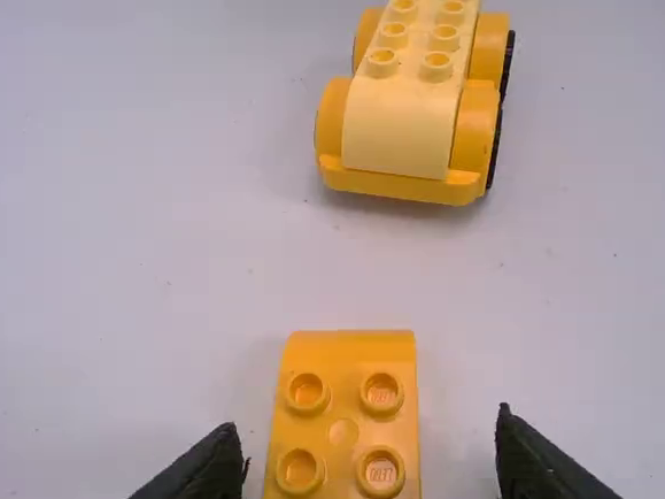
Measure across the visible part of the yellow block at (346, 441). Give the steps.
True span ~ 3.0 cm
Endpoints: (270, 441), (417, 441)
Apparent span = 417 - 270 = 147 px
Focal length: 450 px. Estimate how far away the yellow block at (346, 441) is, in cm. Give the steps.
Distance from the camera = focal length * true span / apparent span = 450 * 3.0 / 147 = 9.2 cm
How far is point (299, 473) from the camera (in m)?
0.089
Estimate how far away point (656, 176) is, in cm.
15.5
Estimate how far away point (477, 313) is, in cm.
13.0
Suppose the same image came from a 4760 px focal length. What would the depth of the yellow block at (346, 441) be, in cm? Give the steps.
Distance from the camera = focal length * true span / apparent span = 4760 * 3.0 / 147 = 97.1 cm
